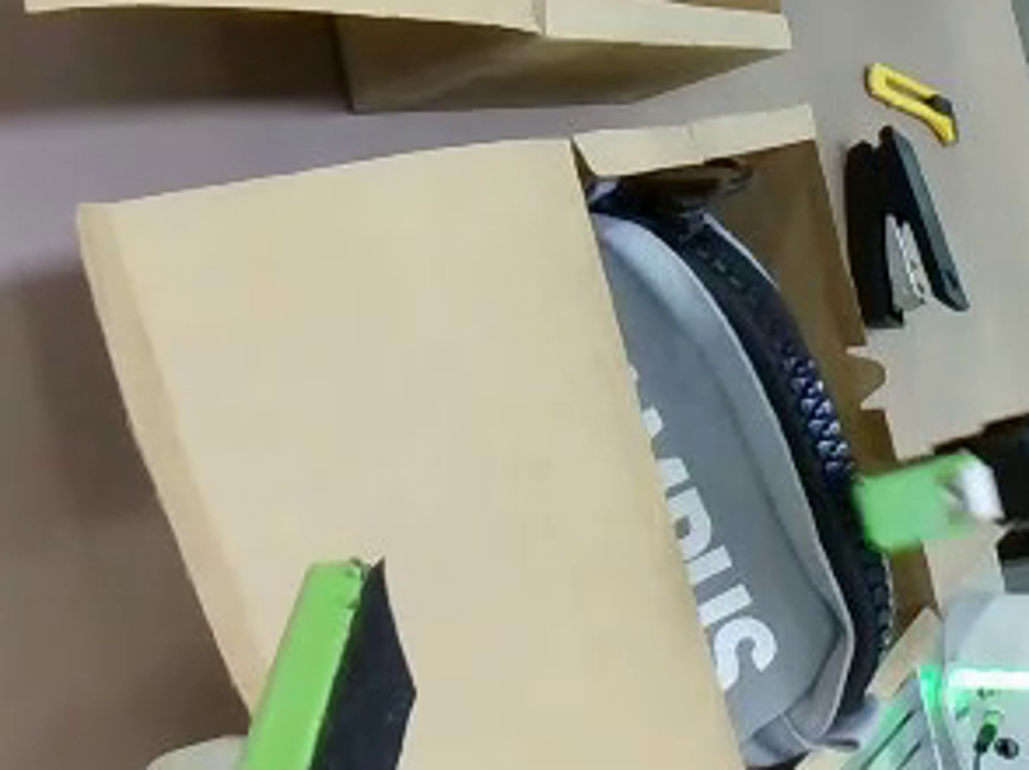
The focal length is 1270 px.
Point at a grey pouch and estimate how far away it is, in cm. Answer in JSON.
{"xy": [740, 414], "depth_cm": 41.6}
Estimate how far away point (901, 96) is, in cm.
86.3
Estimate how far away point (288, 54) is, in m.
0.411
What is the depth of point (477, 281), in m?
0.323
